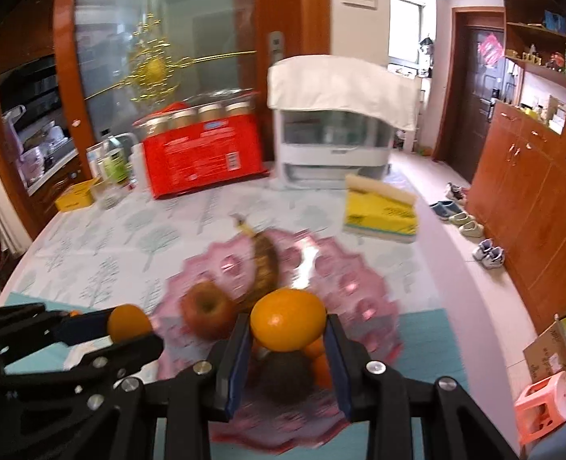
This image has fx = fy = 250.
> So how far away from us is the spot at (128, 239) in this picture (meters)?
0.454m
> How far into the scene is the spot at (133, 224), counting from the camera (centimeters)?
49.3cm
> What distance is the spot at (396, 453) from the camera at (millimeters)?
36mm
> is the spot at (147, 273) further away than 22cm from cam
Yes
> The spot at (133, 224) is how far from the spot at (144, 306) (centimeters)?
24.9cm
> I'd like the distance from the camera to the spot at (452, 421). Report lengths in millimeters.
41mm
